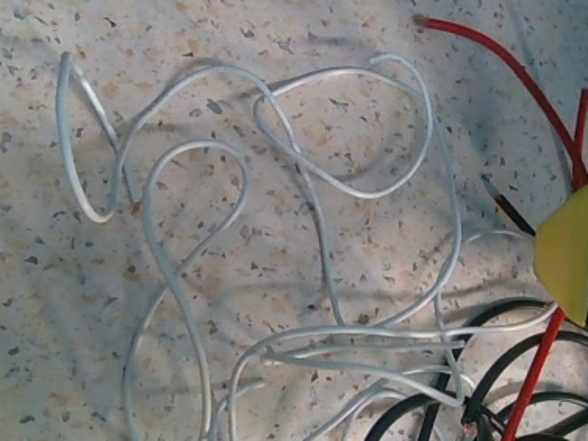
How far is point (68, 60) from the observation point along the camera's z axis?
0.141 m

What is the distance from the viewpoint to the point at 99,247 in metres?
0.152

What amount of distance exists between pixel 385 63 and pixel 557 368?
119 mm

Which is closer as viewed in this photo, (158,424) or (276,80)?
(158,424)

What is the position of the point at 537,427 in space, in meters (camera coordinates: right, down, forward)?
(0.081, 0.069, 0.196)

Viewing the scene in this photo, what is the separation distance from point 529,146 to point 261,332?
0.123 m

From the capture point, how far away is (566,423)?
20.1cm

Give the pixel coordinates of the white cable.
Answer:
(432, 138)

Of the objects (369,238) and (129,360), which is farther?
(369,238)

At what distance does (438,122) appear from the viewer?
0.205 m

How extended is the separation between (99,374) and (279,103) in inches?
3.55

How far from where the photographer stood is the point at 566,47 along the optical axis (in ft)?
0.787

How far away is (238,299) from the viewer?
163 mm

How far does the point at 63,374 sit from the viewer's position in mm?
142

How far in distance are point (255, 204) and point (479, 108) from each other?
93 millimetres

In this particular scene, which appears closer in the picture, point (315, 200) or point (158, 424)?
point (158, 424)

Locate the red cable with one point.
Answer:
(512, 426)

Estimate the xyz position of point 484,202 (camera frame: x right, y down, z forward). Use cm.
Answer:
(6.5, -0.6, 20.6)

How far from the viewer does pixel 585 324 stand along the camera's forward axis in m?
0.145
